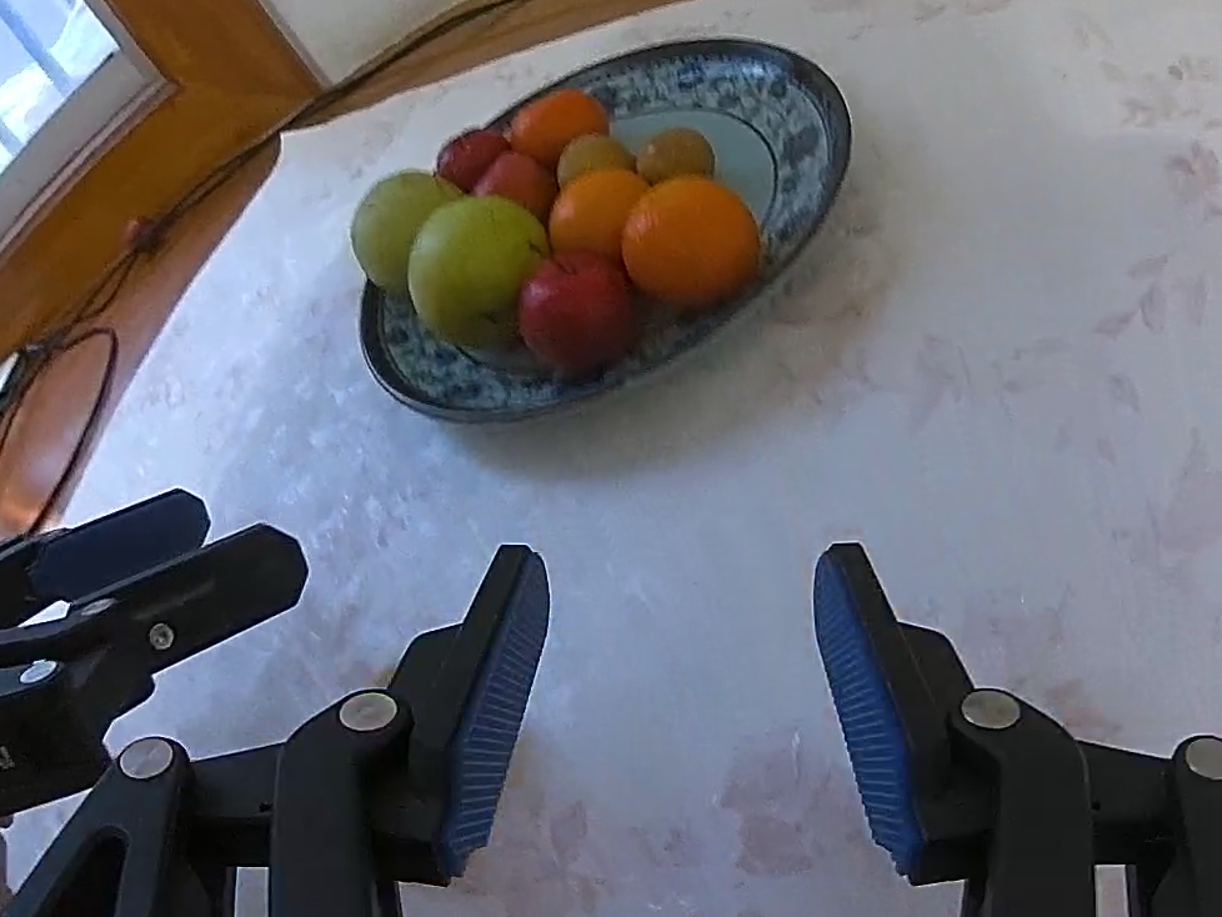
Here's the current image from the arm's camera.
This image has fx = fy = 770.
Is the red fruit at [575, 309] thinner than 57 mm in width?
yes
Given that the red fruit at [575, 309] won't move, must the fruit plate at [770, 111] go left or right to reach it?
left
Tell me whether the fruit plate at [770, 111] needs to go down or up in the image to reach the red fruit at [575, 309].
down
